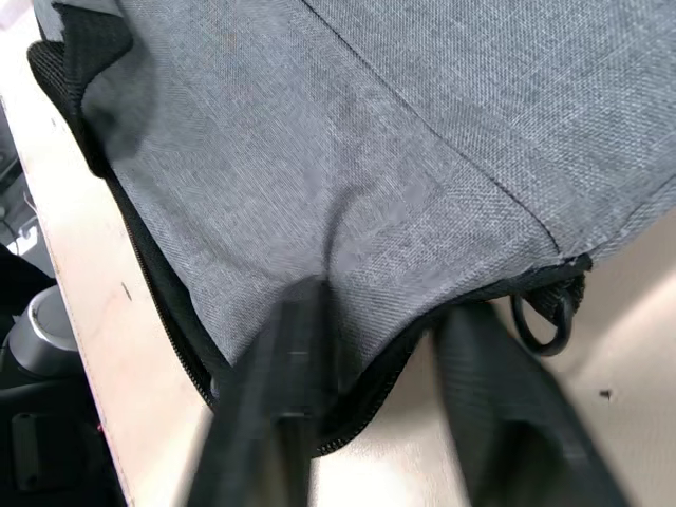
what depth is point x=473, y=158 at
About 8.0 cm.
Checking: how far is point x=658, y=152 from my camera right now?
Roughly 6.8 cm.
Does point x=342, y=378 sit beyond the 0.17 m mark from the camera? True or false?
False.
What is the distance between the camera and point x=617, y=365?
It's 8.9 cm away.
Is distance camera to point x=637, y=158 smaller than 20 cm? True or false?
True.
